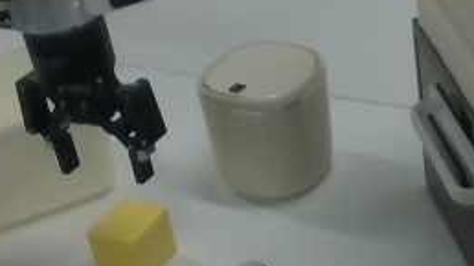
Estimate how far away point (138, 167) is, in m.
1.047
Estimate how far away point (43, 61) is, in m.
0.991
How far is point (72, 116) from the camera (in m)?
1.050
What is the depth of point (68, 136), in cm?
109.6
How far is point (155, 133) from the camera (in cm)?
102.7
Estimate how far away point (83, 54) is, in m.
0.989
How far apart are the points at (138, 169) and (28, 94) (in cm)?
13.0
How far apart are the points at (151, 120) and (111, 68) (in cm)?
6.0
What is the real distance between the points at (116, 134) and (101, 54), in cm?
7.8
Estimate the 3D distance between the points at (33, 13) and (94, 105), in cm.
10.8
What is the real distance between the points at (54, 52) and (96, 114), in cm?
7.4
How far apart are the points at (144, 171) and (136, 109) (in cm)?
7.3
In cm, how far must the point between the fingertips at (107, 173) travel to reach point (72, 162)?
4.4
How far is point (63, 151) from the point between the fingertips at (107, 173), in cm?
4.9
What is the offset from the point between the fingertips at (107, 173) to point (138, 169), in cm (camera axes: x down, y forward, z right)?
-0.4, -3.9, 3.6
